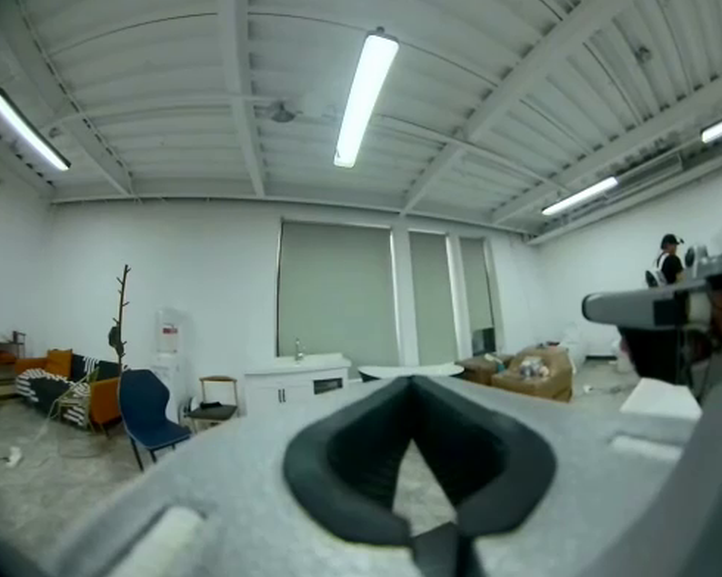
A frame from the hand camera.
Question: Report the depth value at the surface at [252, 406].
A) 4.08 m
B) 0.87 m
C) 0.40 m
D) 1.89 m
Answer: D) 1.89 m

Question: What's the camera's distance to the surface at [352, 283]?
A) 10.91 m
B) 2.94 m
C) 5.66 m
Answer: B) 2.94 m

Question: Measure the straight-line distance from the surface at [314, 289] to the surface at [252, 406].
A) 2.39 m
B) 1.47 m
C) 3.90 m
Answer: B) 1.47 m

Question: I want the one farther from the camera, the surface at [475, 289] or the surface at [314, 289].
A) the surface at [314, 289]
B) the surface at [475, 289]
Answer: B) the surface at [475, 289]

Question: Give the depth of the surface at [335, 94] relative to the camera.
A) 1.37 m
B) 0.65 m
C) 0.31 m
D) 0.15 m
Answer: A) 1.37 m

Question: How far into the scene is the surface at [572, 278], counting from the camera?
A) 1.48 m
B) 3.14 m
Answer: B) 3.14 m

